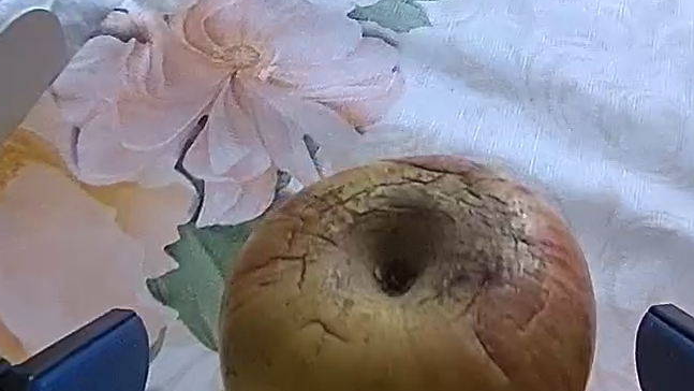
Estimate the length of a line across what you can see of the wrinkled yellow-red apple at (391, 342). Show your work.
Physical size ≈ 6.2 cm
Opposite edges: (219, 342), (595, 342)
Apparent size = 595 − 219 = 376 px
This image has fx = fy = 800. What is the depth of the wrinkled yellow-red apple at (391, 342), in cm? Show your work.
Depth = focal length × physical size / apparent size = 800 × 6.2 / 376 = 13.2 cm
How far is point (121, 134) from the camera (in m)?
0.211
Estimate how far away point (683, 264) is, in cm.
20.6
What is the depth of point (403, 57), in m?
0.244
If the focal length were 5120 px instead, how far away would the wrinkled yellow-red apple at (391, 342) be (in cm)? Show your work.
Depth = focal length × physical size / apparent size = 5120 × 6.2 / 376 = 84.4 cm
